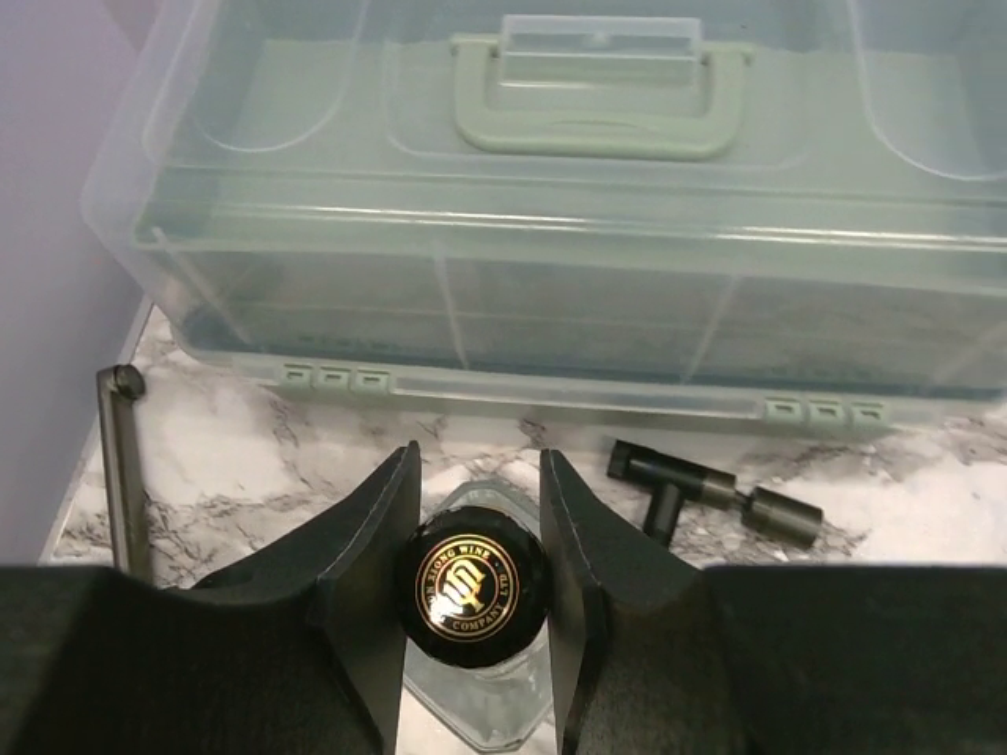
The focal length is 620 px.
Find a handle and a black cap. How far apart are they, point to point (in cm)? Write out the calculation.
Handle: at (554, 132), depth ≈ 23.6 cm
Black cap: at (474, 589), depth ≈ 10.7 cm
Difference in the image plane ≈ 13.4 cm
Depth difference = 23.6 − 10.7 = 12.9 cm
Total distance = √(difference in the image plane² + depth difference²) = √(13.4² + 12.9²) = 18.6 cm
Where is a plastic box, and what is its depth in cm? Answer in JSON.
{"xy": [718, 208], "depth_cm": 21.8}
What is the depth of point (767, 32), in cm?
24.8
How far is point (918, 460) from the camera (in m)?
0.390
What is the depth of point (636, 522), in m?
0.384
